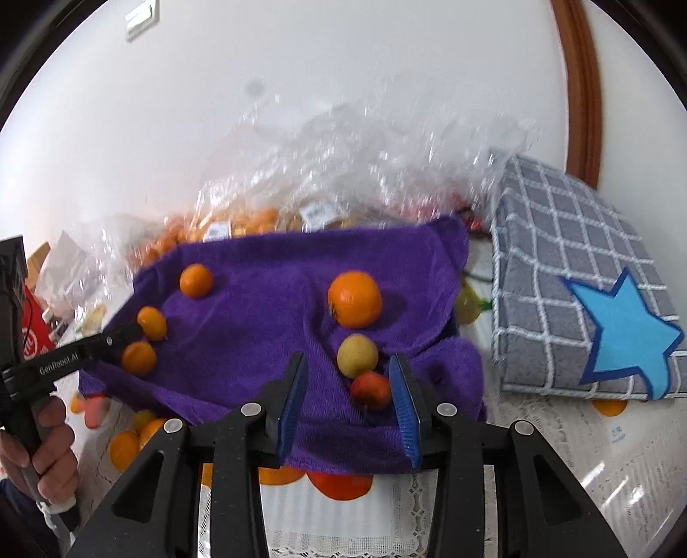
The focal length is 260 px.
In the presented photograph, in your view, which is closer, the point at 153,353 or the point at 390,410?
the point at 390,410

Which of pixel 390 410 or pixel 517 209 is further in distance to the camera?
pixel 517 209

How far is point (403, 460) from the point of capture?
0.352 ft

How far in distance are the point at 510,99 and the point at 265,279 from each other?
1.601ft

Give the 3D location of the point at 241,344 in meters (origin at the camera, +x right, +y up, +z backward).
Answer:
(-0.089, -0.044, -0.204)

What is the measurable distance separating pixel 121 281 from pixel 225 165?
256mm

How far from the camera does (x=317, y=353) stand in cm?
18.1

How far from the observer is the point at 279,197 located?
36.0 centimetres

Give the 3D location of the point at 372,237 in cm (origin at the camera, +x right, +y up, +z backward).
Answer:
(2.4, 5.5, -26.0)

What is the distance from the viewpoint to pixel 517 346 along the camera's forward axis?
5.71 inches

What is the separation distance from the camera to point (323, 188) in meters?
0.319

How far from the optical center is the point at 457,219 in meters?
0.235

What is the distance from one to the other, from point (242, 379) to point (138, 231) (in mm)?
348

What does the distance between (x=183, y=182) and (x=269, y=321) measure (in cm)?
38.6

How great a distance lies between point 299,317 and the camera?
21.9 cm

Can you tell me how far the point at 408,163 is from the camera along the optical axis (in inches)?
11.01

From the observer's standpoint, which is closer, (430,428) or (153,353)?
(430,428)
